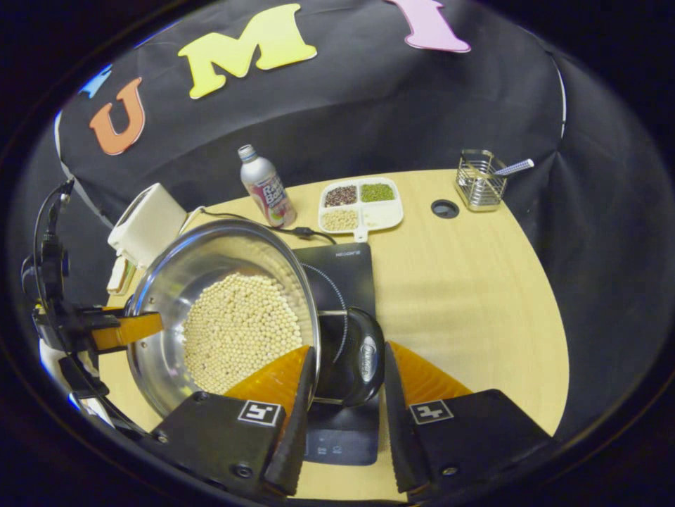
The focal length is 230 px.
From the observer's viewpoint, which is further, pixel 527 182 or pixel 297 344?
pixel 527 182

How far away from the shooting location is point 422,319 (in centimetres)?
26.8

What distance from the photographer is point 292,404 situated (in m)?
0.08

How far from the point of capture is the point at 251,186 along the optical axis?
364mm

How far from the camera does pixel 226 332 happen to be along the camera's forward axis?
8.83 inches

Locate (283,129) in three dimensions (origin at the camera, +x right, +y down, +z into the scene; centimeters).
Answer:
(-14.5, -36.7, 50.4)

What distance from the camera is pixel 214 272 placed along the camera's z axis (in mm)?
263

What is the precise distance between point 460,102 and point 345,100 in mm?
289

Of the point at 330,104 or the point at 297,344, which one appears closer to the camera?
the point at 297,344

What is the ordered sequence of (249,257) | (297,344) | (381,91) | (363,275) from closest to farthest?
(297,344)
(249,257)
(363,275)
(381,91)

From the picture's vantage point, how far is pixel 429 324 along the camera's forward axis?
0.853 feet

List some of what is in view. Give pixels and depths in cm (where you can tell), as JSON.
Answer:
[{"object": "handle", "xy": [363, 356], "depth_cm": 13.2}, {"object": "induction cooktop", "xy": [342, 271], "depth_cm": 29.4}, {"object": "toaster", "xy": [145, 223]}, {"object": "pot", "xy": [222, 317], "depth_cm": 23.5}, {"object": "sandwich plate", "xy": [117, 275]}]

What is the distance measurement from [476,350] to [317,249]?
10.55 inches

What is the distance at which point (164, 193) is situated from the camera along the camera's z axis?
499 mm

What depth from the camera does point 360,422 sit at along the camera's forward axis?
16.3cm

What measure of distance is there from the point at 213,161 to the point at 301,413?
731 mm

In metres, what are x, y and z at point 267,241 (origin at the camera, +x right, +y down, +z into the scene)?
(-0.067, -0.013, 0.212)

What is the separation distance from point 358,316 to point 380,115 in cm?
54.0
